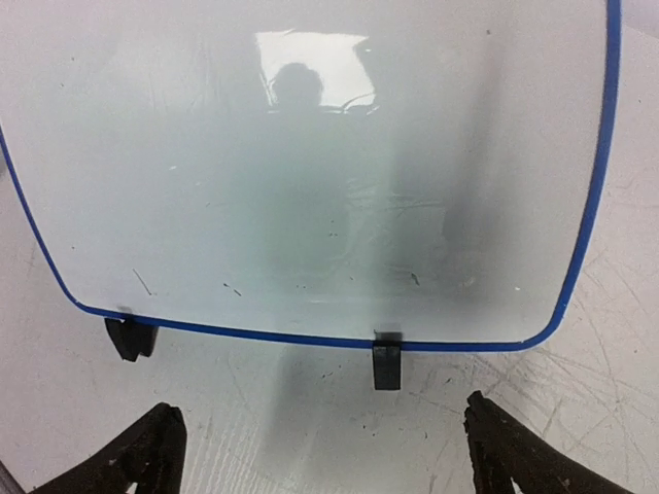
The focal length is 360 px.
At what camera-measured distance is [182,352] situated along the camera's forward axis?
0.20m

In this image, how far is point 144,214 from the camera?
14.9 centimetres

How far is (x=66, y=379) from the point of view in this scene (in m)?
0.21

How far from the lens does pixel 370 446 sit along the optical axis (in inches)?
6.53

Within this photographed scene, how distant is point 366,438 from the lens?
168 mm

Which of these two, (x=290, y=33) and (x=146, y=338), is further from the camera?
(x=146, y=338)

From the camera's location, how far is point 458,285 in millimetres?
137

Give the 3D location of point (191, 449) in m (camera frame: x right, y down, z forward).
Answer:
(-0.078, 0.120, 0.178)

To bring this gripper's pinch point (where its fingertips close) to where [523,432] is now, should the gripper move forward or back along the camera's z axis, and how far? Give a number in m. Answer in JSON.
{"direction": "back", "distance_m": 0.025}

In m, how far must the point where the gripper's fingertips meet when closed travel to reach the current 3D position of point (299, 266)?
0.07

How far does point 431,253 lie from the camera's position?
13.2 cm

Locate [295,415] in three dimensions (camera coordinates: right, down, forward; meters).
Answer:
(-0.015, 0.092, 0.179)

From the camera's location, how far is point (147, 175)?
13.7cm

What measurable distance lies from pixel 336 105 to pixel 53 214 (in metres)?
0.17

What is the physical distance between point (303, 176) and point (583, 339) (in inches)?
7.20

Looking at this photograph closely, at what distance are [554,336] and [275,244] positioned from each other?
16.3cm

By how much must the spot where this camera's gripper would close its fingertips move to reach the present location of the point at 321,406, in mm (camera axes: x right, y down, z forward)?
(-2, 34, 85)

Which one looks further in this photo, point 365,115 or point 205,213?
point 205,213

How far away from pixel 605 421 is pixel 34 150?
34.9cm

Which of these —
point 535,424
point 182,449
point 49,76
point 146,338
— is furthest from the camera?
point 146,338

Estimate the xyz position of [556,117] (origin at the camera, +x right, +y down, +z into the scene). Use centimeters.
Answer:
(7.7, -4.3, 9.4)

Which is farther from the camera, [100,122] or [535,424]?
[535,424]

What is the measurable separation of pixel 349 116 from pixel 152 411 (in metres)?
0.11

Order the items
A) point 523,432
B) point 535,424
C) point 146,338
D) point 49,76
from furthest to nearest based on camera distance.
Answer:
point 146,338, point 535,424, point 49,76, point 523,432

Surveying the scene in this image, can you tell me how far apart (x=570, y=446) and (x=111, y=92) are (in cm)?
28.5

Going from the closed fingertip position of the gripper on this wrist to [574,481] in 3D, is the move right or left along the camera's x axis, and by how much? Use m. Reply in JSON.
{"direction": "right", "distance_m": 0.049}

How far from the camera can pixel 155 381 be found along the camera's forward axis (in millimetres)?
198
